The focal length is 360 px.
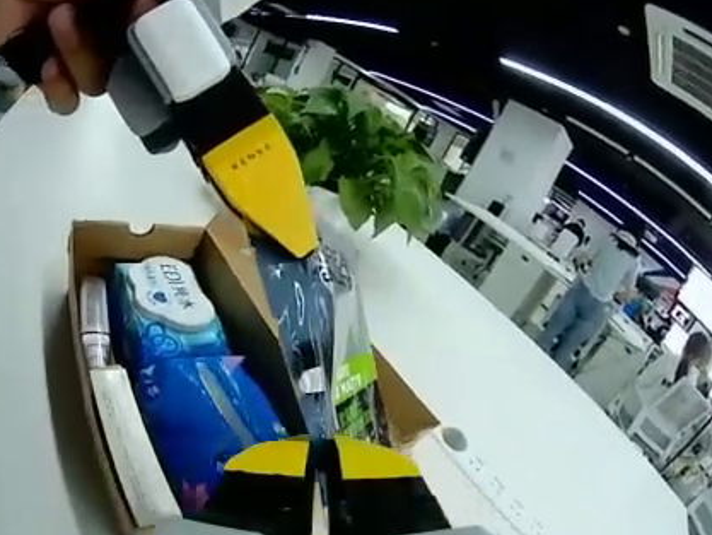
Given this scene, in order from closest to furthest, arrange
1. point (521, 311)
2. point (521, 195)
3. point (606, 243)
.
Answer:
point (606, 243), point (521, 311), point (521, 195)

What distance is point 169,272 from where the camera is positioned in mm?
323

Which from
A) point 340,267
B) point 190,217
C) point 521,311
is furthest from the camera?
point 521,311

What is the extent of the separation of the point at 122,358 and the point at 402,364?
0.37 metres

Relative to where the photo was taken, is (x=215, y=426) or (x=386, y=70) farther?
(x=386, y=70)

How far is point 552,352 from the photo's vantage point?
8.058 ft

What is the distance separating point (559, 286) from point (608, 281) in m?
0.97

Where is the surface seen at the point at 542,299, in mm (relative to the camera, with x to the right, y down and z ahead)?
(1814, 310, 3160)

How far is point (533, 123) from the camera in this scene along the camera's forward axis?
4.72 m

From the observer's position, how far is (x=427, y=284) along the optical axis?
83.9 centimetres

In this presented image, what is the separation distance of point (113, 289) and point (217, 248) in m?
0.12

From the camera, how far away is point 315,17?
194.12 inches

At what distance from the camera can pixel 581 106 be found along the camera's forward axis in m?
3.85

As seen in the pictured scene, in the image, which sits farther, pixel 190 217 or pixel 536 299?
pixel 536 299

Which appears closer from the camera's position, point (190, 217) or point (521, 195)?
point (190, 217)

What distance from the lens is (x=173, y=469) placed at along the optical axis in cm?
18.8

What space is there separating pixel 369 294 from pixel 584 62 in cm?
367.1

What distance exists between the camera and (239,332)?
31.4 cm

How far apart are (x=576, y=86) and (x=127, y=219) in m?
4.43

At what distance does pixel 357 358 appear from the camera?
0.444ft

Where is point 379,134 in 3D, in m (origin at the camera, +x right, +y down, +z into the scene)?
(0.043, -0.224, 0.577)

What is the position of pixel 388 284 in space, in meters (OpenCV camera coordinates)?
(0.065, 0.035, 0.721)

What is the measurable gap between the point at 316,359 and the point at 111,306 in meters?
0.28
